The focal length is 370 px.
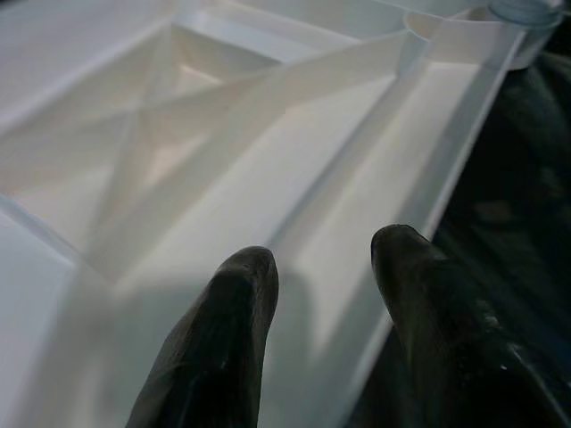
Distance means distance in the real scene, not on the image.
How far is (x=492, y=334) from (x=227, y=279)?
0.161 ft

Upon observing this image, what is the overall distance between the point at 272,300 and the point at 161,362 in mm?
36

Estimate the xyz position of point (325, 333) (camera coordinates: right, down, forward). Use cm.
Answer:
(1.3, 4.3, 13.1)

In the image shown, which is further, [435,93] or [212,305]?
[435,93]

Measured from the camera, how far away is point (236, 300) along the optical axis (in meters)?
0.069

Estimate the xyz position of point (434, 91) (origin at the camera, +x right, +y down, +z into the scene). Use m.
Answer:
(0.086, -0.072, 0.214)

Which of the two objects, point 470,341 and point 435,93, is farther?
point 435,93

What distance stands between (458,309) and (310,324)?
77 mm

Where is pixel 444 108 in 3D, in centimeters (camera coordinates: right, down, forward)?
(8.8, -6.0, 20.6)

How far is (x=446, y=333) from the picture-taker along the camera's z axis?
62mm

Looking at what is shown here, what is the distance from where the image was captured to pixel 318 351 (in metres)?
0.126

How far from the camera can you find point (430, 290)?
0.069 metres

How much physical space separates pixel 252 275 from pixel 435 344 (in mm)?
38

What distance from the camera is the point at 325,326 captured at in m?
0.132

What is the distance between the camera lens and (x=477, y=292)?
0.068m

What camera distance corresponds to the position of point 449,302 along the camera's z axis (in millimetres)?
65

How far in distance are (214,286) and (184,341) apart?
1.4 cm

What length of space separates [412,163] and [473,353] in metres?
0.138

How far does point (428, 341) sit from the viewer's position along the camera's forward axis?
0.067 m

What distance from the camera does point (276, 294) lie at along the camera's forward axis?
97 millimetres
